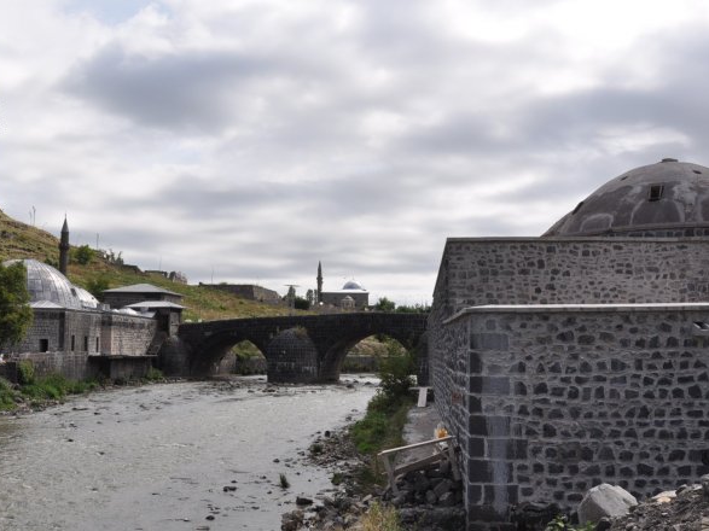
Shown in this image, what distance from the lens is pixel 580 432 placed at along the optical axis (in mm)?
8672

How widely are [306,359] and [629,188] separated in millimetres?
34996

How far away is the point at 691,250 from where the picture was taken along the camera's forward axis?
14867mm

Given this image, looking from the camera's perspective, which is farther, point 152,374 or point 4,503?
point 152,374

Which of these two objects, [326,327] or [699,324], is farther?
[326,327]

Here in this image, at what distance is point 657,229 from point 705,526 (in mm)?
10905

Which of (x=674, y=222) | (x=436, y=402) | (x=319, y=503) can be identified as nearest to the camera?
(x=319, y=503)

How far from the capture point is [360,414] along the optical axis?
28459 millimetres

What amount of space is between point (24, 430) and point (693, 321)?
2032 centimetres

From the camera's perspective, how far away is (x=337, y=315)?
5028 cm

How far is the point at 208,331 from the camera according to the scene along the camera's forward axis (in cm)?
5356

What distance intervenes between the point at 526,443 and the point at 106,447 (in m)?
14.4

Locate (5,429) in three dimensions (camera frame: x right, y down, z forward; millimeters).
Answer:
(-10710, 5028, 23018)

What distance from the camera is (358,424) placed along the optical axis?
22424 mm

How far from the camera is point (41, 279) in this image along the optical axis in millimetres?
43520

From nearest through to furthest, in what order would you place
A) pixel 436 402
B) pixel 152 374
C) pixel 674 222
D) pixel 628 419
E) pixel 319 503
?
pixel 628 419 → pixel 319 503 → pixel 674 222 → pixel 436 402 → pixel 152 374

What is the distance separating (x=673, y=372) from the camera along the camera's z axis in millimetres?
8703

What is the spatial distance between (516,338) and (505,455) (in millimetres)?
1301

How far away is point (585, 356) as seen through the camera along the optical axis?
872 centimetres

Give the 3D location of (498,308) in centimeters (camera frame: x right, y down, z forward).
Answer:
(160, 48, 869)

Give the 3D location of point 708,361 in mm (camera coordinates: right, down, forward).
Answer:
(3865, 1052, 8687)

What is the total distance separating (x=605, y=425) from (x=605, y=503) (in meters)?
1.39

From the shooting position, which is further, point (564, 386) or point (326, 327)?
point (326, 327)
